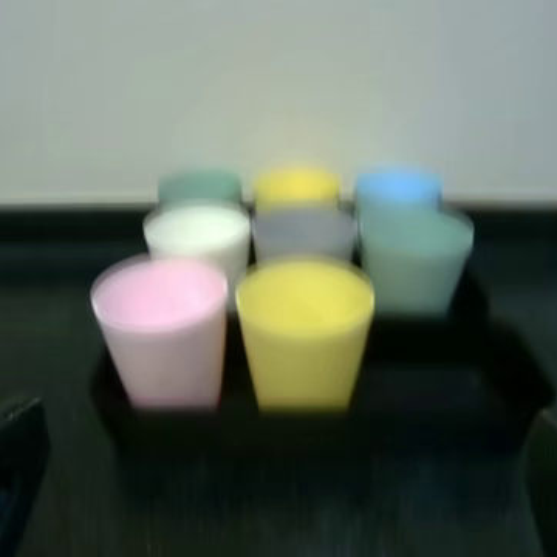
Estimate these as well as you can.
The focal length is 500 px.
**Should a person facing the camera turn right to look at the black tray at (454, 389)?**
No

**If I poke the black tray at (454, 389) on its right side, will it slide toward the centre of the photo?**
Yes

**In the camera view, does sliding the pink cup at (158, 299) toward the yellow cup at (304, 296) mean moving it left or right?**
Right

